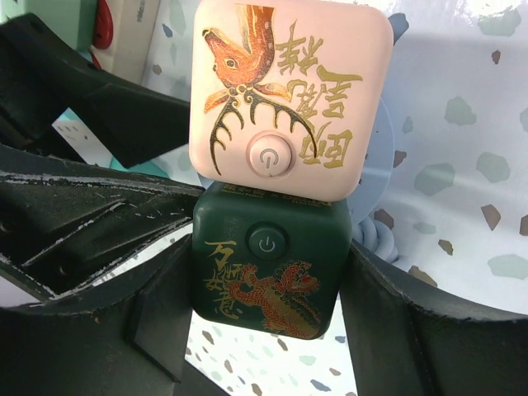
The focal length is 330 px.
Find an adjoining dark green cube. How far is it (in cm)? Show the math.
Position in the image: (270, 251)
Edges: (193, 251), (342, 271)
Size in the image = sqrt((342 - 193)^2 + (271 - 251)^2) = 150 px
Physical size ≈ 5.3 cm
Distance from the camera = focal length * physical size / size in the image = 330 * 5.3 / 150 = 11.7 cm
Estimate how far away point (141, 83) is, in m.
0.268
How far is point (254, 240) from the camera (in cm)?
11.0
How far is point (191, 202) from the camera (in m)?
0.139
